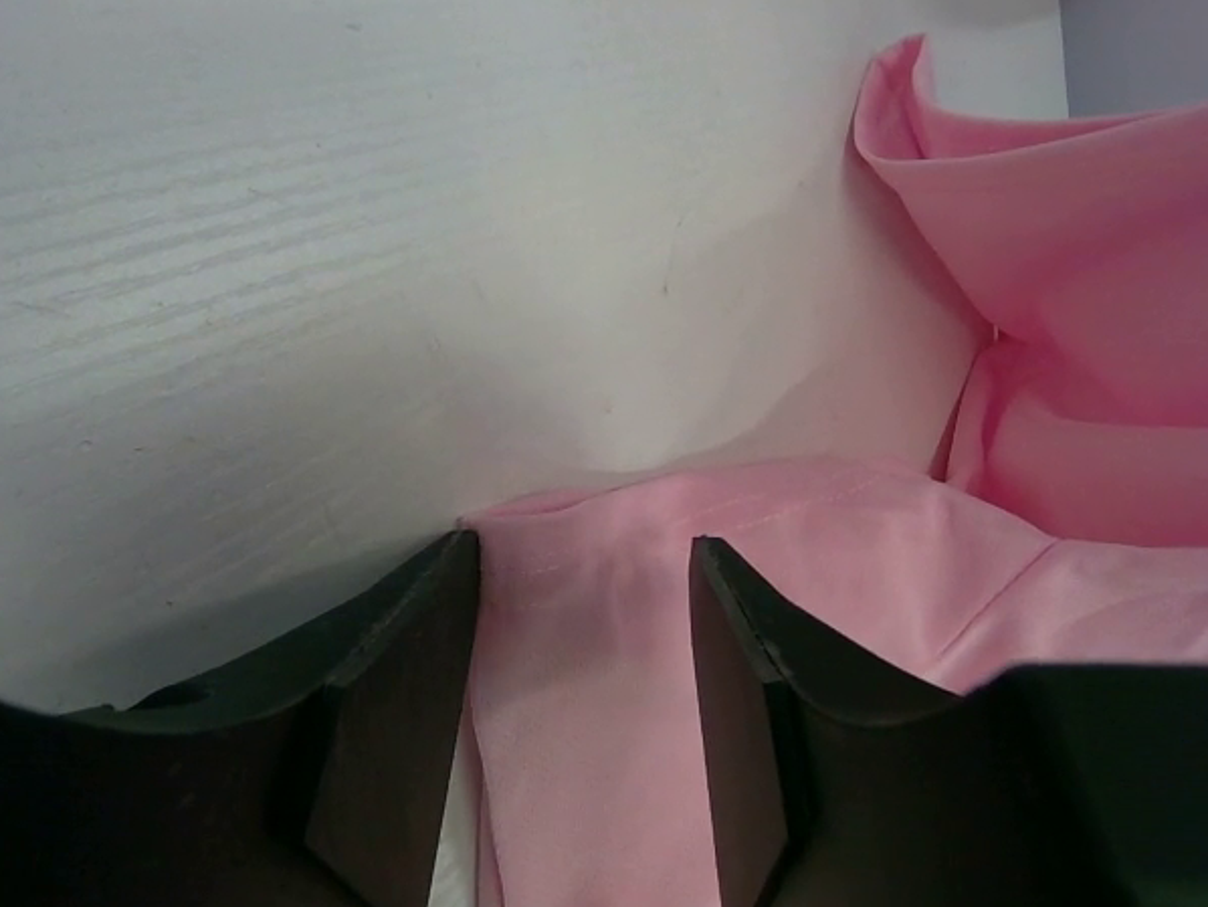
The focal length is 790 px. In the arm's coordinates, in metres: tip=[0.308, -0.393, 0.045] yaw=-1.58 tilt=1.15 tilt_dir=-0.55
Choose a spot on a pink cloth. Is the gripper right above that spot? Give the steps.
Pink cloth: at (1095, 237)
Going straight down, the gripper lands at: (524, 545)
Gap right in the picture ≈ 0.172 m
Gap up in the picture ≈ 0.089 m
Picture right, in the arm's axes = (cos(yaw), sin(yaw)) = (cos(-1.58), sin(-1.58)) = (-0.009, -1.000)
Picture up, in the arm's axes = (-sin(yaw), cos(yaw)) = (1.000, -0.009)
Move = gap right × picture right + gap up × picture up = 0.172 × (-0.009, -1.000) + 0.089 × (1.000, -0.009) = (0.087, -0.173) m
New position = tip + move = (0.308, -0.393) + (0.087, -0.173) = (0.395, -0.566) m
Distance to move = √(0.087² + (-0.173)²) = 0.194 m
Lined up (within 0.02 m)? 0.194 ≥ 0.02, so no
